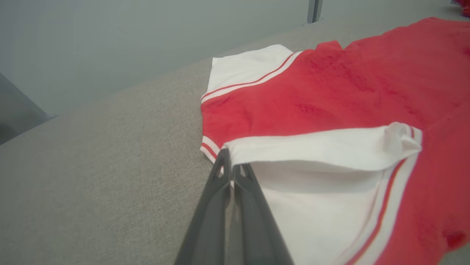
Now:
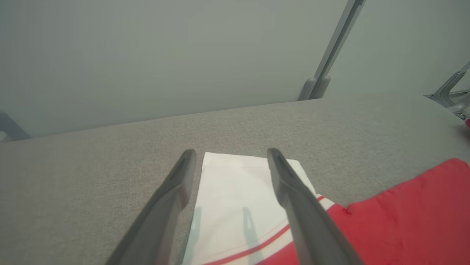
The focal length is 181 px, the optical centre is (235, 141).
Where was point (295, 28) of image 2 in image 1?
out of view
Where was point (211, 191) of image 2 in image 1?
[229, 77]
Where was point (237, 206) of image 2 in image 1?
[249, 79]
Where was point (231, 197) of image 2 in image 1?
[243, 76]
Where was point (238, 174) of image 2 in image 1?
[247, 65]
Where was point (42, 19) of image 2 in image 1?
[82, 21]
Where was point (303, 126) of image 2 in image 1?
[295, 36]
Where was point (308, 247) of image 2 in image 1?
on the gripper
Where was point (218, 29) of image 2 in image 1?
out of view
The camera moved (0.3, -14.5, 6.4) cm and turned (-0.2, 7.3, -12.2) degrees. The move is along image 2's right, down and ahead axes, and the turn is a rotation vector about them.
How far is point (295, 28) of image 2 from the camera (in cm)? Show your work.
Same point in image 1: out of view, so can't triangulate
Depth by eye ≈ 45.6 cm
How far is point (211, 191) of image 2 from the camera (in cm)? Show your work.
Same point in image 1: (229, 77)
Lens distortion: small
With the camera's turn undone = (229, 77) rotated by (0.2, -7.3, 12.2) degrees = (220, 74)
Disparity in y = 74 − 191 = -117 px
Pixels from centre = 74 − 141 = -67 px
Depth = (focal length × move down − pixels from centre × move ahead) ÷ disparity = (181 × (-14.5) − (-67) × 6.4) ÷ (-117) = (-2624.5 − (-428.8)) ÷ (-117) = -2195.7 ÷ (-117) = 18.8 cm
